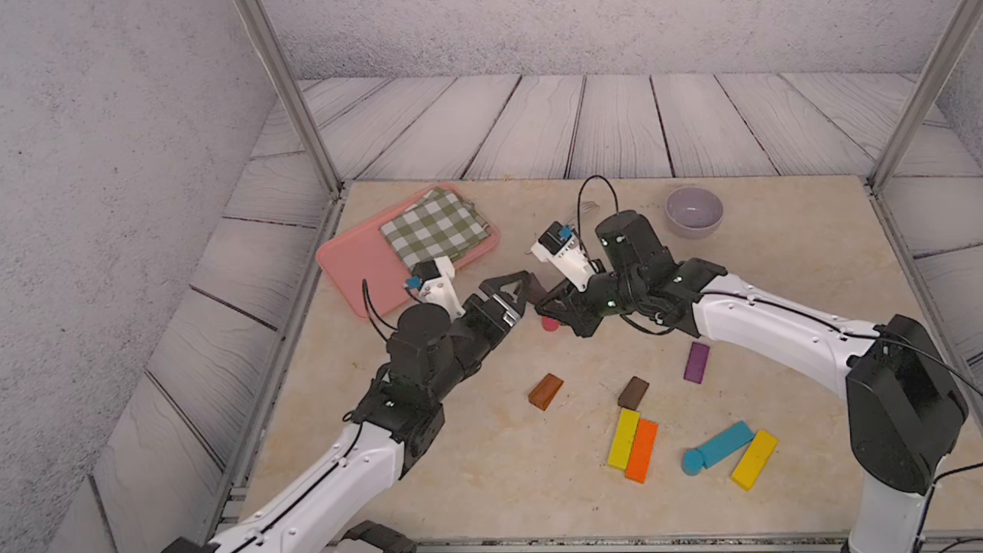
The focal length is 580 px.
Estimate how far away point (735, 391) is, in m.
0.931
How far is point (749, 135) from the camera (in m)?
1.192
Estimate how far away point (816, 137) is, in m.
1.196
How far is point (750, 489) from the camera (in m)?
0.829
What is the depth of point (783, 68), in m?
1.074
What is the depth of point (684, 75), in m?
1.085
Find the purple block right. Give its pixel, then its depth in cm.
(699, 355), 95.9 cm
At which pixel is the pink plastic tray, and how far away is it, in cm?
(363, 262), 113.5 cm
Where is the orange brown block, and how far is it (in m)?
(543, 396), 0.911 m
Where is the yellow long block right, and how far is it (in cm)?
(753, 460), 85.0 cm
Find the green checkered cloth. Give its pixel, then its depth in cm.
(440, 222), 115.6 cm
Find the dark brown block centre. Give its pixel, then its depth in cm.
(635, 389), 92.9 cm
